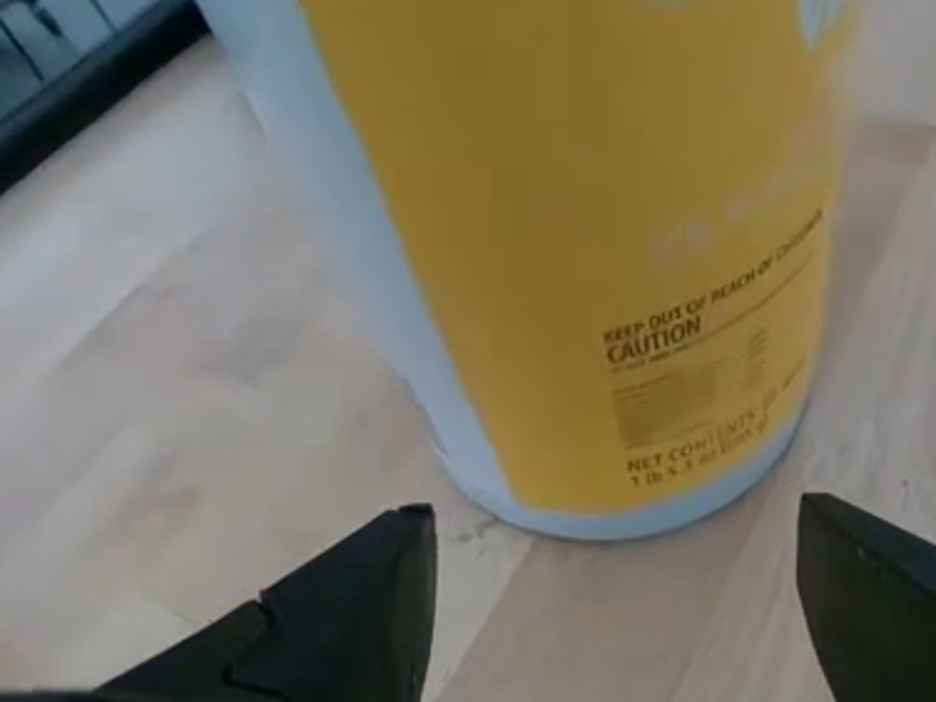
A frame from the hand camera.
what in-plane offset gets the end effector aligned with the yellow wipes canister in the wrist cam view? left: 9 mm and up: 55 mm
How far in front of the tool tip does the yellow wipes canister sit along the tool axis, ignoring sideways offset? ~9 mm
